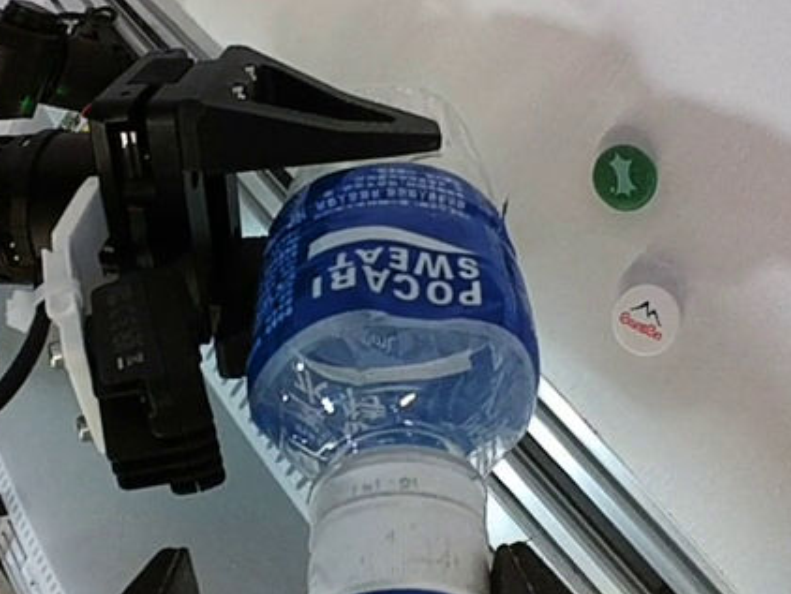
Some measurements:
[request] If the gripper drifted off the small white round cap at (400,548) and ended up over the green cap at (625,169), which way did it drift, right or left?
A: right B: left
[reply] A
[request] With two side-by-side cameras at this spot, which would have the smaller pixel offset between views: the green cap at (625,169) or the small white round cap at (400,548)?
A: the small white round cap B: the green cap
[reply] B
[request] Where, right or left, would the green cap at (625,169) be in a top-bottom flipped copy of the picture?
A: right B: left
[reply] A
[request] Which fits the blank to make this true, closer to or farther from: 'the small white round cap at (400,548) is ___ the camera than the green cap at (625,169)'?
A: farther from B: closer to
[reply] B
